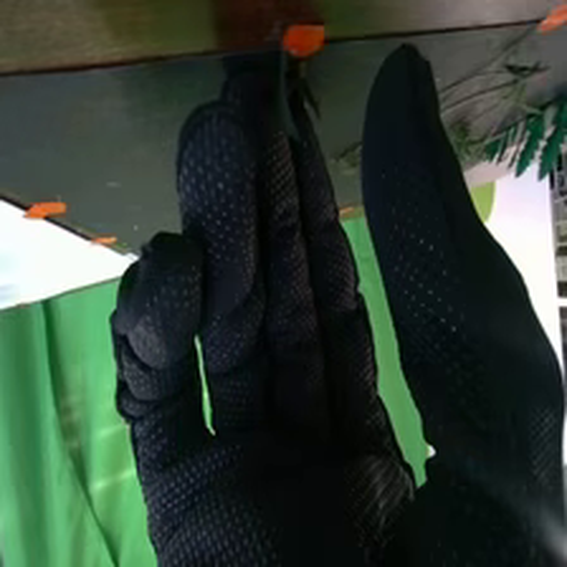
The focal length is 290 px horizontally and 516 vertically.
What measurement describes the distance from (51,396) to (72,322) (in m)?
0.175

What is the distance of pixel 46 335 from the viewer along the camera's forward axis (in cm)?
113.4

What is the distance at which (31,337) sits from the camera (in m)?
1.115

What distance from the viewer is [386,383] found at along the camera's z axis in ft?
4.703

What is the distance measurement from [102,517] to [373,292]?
132.8 centimetres

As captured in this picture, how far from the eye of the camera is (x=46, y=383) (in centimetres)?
112.7

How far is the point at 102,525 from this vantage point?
1160mm

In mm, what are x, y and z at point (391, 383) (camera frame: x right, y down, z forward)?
(531, 290, 1444)

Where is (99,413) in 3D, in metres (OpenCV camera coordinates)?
(-0.768, 0.307, 1.170)

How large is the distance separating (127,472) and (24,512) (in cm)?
35.1

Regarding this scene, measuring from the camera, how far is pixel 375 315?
4.715 ft

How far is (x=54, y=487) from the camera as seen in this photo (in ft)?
3.656

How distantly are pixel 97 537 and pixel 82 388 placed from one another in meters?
0.348

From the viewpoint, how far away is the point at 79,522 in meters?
1.135

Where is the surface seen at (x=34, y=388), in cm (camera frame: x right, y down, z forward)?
(-98.8, 23.6, 111.1)

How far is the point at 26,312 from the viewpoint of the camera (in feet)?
3.650
